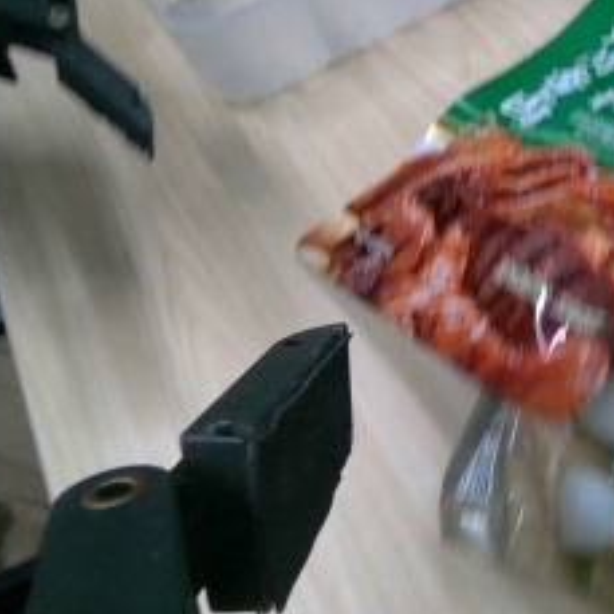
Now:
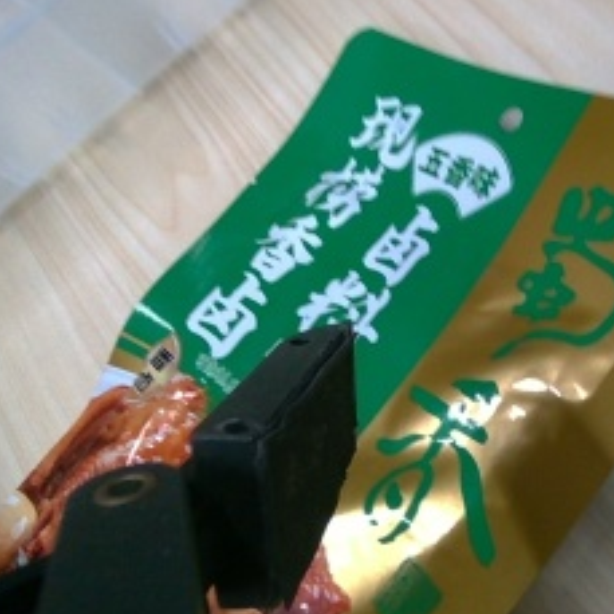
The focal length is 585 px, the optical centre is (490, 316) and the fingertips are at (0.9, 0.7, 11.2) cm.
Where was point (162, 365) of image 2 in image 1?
[482, 127]
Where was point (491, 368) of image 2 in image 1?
out of view
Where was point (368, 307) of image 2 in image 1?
out of view
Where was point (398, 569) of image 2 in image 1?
out of view
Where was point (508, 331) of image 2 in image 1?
out of view
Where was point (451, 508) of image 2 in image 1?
out of view
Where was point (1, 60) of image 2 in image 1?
out of view
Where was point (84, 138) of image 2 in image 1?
[398, 27]
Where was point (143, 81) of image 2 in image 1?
[443, 2]
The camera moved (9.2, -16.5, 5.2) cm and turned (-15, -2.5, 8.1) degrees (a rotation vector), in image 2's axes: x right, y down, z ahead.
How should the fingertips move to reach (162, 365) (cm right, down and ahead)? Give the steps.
In image 1: (482, 127)
Lens distortion: small
Without the rotation = (482, 127) rotated by (15, 2.5, -8.1) degrees = (466, -60)
Parallax in y = -60 - 365 = -425 px
Pixels from centre = -60 - 316 = -376 px
Depth = (focal length × move down - pixels from centre × move ahead) / parallax = (585 × (-16.5) - (-376) × 5.2) / (-425) = (-9652.5 - (-1955.2)) / (-425) = -7697.3 / (-425) = 18.1 cm
Right of the camera = (x - centre x) × depth / focal length = (162 - 490) × 18.1 / 585 = -10.1 cm
Down from the camera = (y - centre y) × depth / focal length = (365 - 316) × 18.1 / 585 = 1.5 cm
From the fingertips = (right, down, depth) - fingertips = (-10.1, 1.5, 18.1) - (0.9, 0.7, 11.2) = (-11.0, 0.8, 6.9) cm
Between the fingers? no
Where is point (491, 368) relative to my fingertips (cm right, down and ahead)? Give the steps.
In image 1: out of view, so can't triangulate
Depth by eye ≈ 14.5 cm
Right of the camera = (x - centre x) × depth / focal length = (491 - 490) × 14.5 / 585 = 0.0 cm
Down from the camera = (y - centre y) × depth / focal length = (368 - 316) × 14.5 / 585 = 1.3 cm
From the fingertips = (right, down, depth) - fingertips = (0.0, 1.3, 14.5) - (0.9, 0.7, 11.2) = (-0.9, 0.6, 3.3) cm
Between the fingers? no
